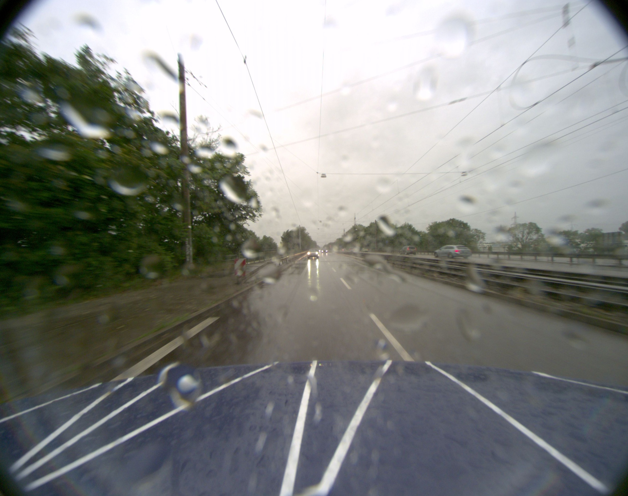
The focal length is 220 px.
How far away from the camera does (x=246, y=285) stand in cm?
948

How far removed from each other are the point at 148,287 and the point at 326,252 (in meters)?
71.0

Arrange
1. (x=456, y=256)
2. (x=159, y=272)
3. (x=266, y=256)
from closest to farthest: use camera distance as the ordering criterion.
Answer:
(x=159, y=272)
(x=456, y=256)
(x=266, y=256)

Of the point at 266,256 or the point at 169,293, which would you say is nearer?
the point at 169,293

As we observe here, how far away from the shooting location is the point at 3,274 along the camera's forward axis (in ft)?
16.6

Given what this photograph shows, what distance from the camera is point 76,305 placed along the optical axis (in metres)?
6.27

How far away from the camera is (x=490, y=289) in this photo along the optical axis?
7302 mm

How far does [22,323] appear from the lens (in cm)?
505

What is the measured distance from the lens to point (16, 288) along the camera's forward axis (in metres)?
5.20

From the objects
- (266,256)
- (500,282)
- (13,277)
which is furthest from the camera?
(266,256)

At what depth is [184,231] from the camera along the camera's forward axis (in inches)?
474

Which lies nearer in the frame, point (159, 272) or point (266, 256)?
point (159, 272)

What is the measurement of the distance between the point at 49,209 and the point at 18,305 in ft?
8.74

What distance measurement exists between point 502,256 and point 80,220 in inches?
1202

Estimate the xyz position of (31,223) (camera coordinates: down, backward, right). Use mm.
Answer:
(-616, -4985, -6420)

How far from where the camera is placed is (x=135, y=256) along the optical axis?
312 inches

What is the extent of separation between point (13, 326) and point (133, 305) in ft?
6.97

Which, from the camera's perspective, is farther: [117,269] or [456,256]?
[456,256]

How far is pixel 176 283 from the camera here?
10441mm

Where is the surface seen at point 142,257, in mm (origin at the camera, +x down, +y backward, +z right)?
(298, -9047, -7071)

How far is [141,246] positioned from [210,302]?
525cm

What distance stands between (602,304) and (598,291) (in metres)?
2.02

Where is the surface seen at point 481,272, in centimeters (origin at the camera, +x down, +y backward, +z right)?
(120, -1179, 890)
